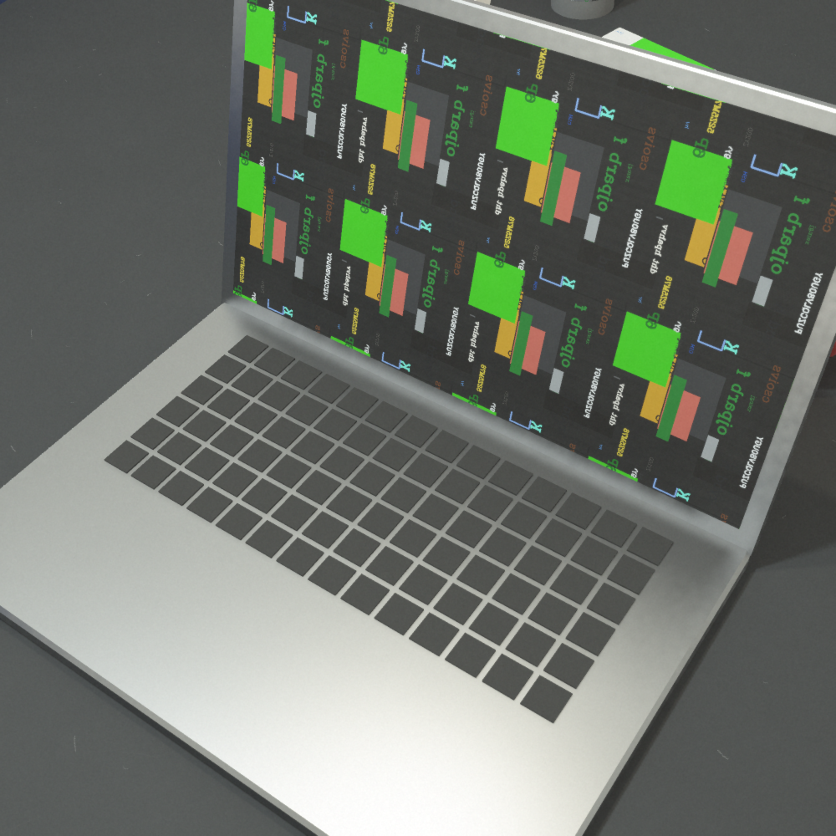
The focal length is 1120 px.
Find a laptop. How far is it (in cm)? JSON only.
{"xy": [446, 419], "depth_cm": 58.4}
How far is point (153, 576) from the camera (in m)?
0.52
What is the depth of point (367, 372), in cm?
61.0
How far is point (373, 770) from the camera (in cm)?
45.3
